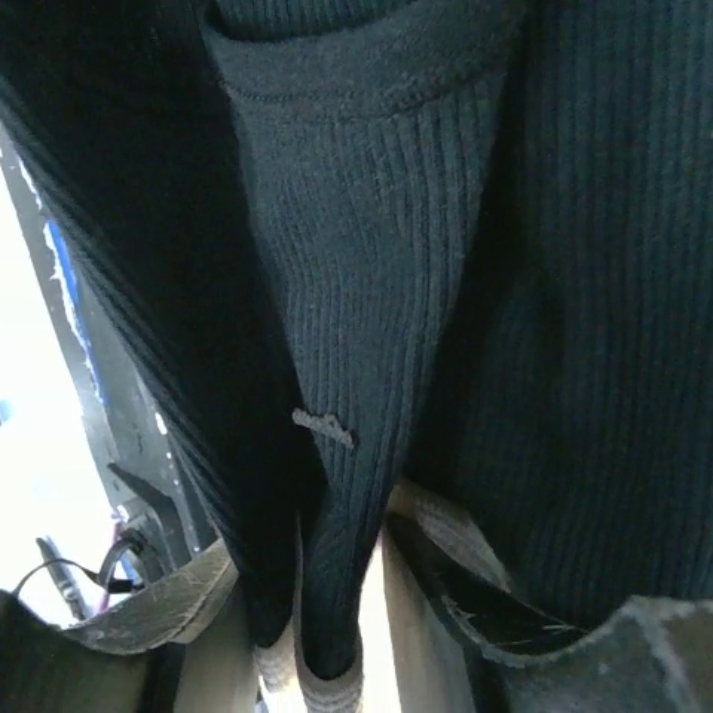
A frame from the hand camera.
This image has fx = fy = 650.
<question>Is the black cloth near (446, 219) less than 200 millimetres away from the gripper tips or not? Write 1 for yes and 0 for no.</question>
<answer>1</answer>
